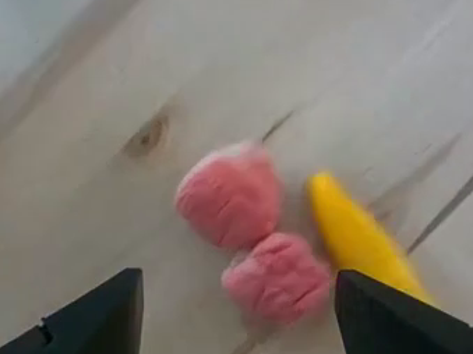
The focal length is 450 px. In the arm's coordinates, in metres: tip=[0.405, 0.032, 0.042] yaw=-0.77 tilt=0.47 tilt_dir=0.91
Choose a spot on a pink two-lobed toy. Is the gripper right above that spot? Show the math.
Pink two-lobed toy: at (253, 239)
Spot straight below the gripper: (239, 285)
Offset right in the image ≈ 0.004 m
Offset up in the image ≈ 0.012 m
Image right, in the arm's axes = (cos(yaw), sin(yaw)) = (cos(-0.77), sin(-0.77)) = (0.718, -0.696)
Image up, in the arm's axes = (-sin(yaw), cos(yaw)) = (0.696, 0.718)
Move = offset right × image right + offset up × image up = 0.004 × (0.718, -0.696) + 0.012 × (0.696, 0.718) = (0.011, 0.006) m
Goal = tip + move = (0.405, 0.032) + (0.011, 0.006) = (0.416, 0.038) m
Distance to move = √(0.011² + 0.006²) = 0.013 m
Lined up (within 0.02 m)? 0.013 < 0.02, so yes
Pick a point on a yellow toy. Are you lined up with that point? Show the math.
Yellow toy: at (362, 237)
Spot straight below the gripper: (239, 285)
Offset right in the image ≈ 0.035 m
Offset up in the image ≈ 0.013 m
Image right, in the arm's axes = (cos(yaw), sin(yaw)) = (cos(-0.77), sin(-0.77)) = (0.718, -0.696)
Image up, in the arm's axes = (-sin(yaw), cos(yaw)) = (0.696, 0.718)
Move = offset right × image right + offset up × image up = 0.035 × (0.718, -0.696) + 0.013 × (0.696, 0.718) = (0.034, -0.015) m
Goal = tip + move = (0.405, 0.032) + (0.034, -0.015) = (0.439, 0.017) m
Distance to move = √(0.034² + (-0.015)²) = 0.037 m
Lined up (within 0.02 m)? 0.037 ≥ 0.02, so no
